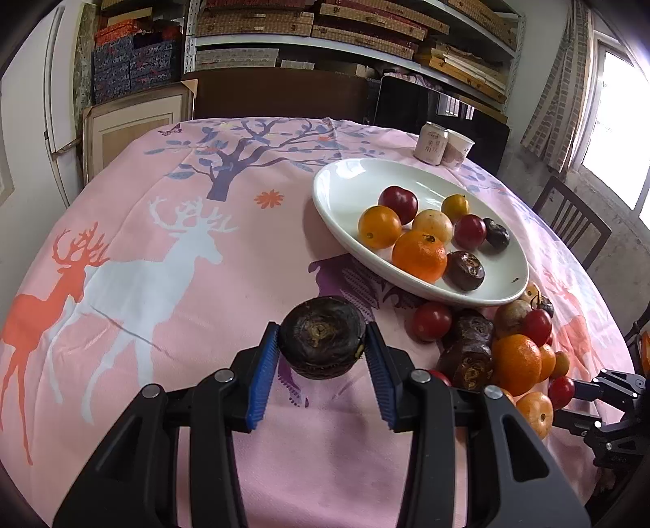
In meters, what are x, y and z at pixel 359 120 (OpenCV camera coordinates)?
(0.191, -0.744, 1.094)

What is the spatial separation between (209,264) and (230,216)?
0.231ft

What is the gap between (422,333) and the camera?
15.9 centimetres

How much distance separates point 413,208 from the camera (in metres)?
0.230

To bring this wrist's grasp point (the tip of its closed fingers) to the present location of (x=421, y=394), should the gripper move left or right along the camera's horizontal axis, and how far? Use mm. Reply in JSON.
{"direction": "right", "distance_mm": 33}

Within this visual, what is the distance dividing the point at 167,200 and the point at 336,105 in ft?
3.585

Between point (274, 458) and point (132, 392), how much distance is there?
0.088m

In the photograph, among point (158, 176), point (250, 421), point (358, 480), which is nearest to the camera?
point (250, 421)

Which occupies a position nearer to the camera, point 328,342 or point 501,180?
point 328,342

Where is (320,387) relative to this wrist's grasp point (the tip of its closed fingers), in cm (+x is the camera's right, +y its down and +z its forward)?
(0.0, 3.5, 0.4)

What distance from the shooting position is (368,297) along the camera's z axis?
192mm

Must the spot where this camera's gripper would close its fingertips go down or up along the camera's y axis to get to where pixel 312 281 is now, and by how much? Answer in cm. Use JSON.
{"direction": "up", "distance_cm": 2.4}

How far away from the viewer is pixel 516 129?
109.3 centimetres

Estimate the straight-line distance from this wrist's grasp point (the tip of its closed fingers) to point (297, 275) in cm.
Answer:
7.3

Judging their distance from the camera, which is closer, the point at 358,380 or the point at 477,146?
the point at 358,380

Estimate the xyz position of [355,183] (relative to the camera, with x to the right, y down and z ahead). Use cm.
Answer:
(4.2, -10.3, 29.3)

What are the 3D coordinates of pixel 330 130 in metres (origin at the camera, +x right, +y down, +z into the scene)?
(0.019, -0.305, 0.500)

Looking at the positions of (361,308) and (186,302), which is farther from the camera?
(361,308)

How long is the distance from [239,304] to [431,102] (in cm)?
134.4

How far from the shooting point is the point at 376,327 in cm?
11.1

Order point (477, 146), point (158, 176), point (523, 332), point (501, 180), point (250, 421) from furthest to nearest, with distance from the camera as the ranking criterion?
point (501, 180)
point (477, 146)
point (158, 176)
point (523, 332)
point (250, 421)

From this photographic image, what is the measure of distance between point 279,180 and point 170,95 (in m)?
1.026

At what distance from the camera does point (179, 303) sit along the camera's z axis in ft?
0.506

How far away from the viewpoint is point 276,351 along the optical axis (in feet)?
0.361

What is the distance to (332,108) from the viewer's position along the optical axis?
1.032 meters

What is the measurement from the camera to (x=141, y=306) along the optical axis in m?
0.143

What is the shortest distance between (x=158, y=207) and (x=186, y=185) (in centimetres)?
5.9
